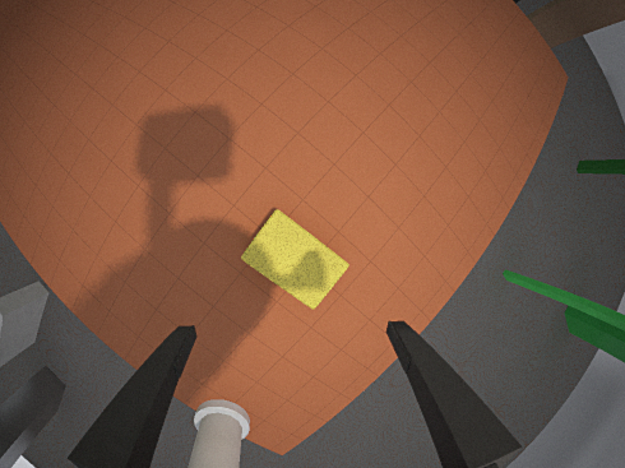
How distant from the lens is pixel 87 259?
0.936ft

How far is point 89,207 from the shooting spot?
279mm

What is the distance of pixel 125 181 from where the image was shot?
286 mm

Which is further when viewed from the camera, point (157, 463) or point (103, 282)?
point (157, 463)

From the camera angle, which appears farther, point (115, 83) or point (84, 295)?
point (84, 295)

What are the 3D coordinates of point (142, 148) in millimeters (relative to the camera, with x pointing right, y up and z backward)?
(-215, 116, -285)

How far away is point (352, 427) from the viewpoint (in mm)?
1439

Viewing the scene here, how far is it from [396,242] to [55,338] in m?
2.036

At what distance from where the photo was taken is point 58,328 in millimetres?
1075

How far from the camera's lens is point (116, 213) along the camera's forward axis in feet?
0.945

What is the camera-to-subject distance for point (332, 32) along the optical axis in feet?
1.000

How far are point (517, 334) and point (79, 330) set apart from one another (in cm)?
308.7

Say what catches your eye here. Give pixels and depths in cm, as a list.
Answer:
- sponge (295, 259): 29.9 cm

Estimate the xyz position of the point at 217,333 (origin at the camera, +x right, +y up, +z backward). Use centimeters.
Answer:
(-12.7, -13.2, -32.5)

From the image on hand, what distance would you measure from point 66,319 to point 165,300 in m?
1.569

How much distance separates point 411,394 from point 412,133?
1.727 meters

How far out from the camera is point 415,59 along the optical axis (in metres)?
0.326

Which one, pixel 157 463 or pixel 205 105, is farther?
pixel 157 463
